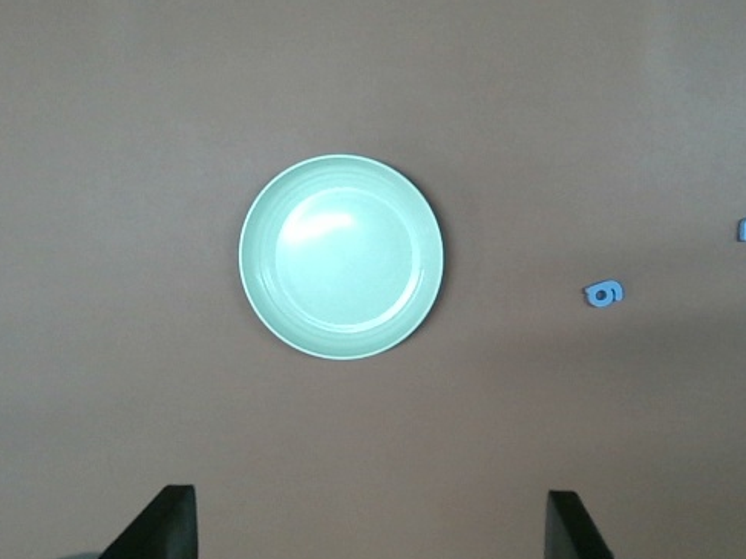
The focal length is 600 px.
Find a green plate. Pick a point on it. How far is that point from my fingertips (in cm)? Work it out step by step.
Where the fingertips would meet: at (373, 518), depth ≈ 16.4 cm
Green plate: at (342, 256), depth ≈ 59.6 cm
Forward = object depth − fingertip depth = 59.6 − 16.4 = 43.2 cm
Right of the fingertips ≈ -5.8 cm
Down from the fingertips ≈ -10.0 cm
Total distance = √(forward² + right² + down²) = √(43.2² + (-5.8)² + (-10.0)²) = 44.7 cm
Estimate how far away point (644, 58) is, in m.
0.571
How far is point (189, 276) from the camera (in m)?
0.608
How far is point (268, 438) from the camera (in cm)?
62.7
